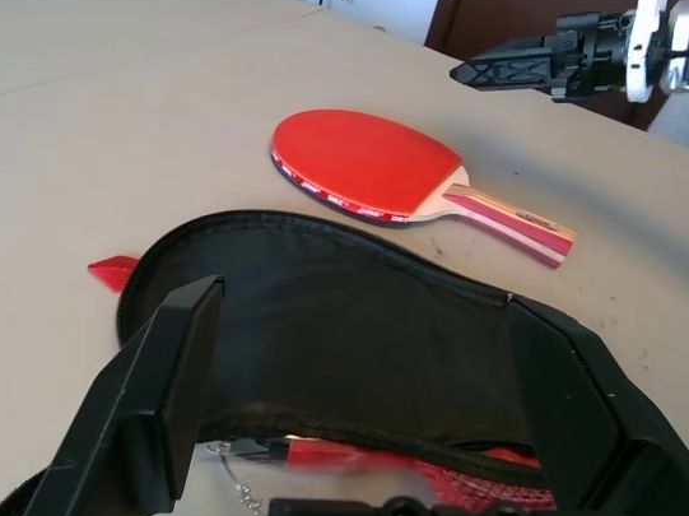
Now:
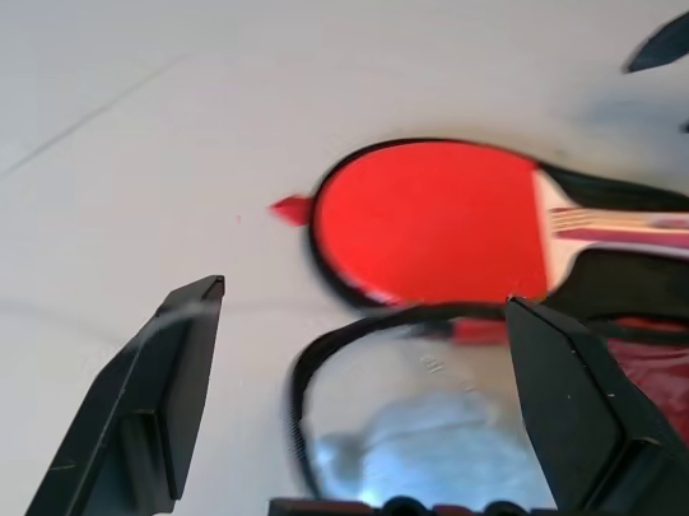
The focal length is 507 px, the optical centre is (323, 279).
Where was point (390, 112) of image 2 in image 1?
[263, 184]
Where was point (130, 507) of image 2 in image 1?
on the gripper
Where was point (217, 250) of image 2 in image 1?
[1, 311]
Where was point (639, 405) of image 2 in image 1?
on the gripper
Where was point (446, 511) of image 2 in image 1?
on the gripper
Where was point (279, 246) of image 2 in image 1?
[89, 316]
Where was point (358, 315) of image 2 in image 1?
hidden
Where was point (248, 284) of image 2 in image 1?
[31, 361]
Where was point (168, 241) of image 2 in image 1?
out of view
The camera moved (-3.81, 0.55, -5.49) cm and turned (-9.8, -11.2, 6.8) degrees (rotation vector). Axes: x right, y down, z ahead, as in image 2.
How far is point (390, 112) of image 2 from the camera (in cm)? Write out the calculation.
Same point in image 1: (263, 184)
Lens distortion: small
Without the rotation = (263, 184) rotated by (9.8, 11.2, -6.8) degrees = (345, 93)
Disparity in x = 345 - 390 = -45 px
Pixels from centre = 345 - 323 = 22 px
Depth = (focal length * move right - pixels from centre * move ahead) / disparity = (507 * (-3.81) - 22 * (-5.49)) / (-45) = (-1931.67 - (-120.78)) / (-45) = -1810.89 / (-45) = 40.2 cm
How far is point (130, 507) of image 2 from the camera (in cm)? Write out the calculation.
Same point in image 1: it moves with the camera, so can't triangulate
Estimated depth ≈ 8.1 cm
